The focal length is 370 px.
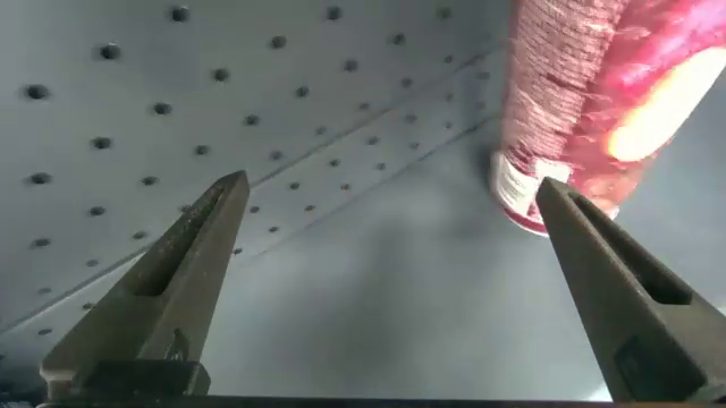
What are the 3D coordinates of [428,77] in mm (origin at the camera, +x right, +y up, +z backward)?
(33, 66, -187)

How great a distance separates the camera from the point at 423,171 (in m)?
0.228

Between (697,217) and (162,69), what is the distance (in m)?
0.251

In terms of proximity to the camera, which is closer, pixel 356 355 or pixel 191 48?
pixel 191 48

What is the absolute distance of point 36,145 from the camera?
123mm

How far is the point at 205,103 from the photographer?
0.142 meters

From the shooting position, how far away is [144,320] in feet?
0.239

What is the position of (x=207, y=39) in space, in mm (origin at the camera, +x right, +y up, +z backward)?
(-53, 58, -126)

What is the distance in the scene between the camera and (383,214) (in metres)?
0.219

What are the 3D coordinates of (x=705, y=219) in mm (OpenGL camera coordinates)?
(173, -5, -185)

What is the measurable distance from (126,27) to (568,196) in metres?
0.144

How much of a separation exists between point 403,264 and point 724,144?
190 mm

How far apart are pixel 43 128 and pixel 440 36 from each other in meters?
0.160

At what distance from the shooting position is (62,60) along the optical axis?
110 millimetres

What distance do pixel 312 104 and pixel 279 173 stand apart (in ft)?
0.132

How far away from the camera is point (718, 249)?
0.177 meters

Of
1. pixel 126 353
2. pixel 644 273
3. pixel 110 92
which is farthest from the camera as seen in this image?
pixel 110 92

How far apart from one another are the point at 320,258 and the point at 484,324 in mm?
94

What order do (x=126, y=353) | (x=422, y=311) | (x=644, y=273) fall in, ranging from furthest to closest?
(x=422, y=311) → (x=644, y=273) → (x=126, y=353)

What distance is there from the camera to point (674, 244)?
182mm

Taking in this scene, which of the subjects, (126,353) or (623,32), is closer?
(126,353)

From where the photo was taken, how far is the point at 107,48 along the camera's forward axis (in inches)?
4.47
